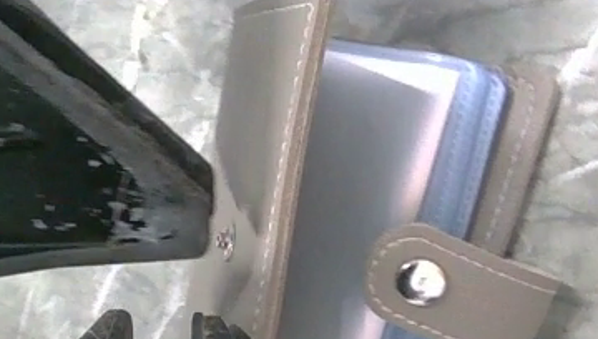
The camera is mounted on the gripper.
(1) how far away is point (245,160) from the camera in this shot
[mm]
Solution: 147 mm
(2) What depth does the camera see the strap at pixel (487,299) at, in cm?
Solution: 15.6 cm
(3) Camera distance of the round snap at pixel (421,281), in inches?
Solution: 6.2 in
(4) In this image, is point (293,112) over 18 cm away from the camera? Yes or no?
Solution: no
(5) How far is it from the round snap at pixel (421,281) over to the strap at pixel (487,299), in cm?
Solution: 1.4 cm
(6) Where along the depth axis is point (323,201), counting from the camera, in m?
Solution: 0.180 m
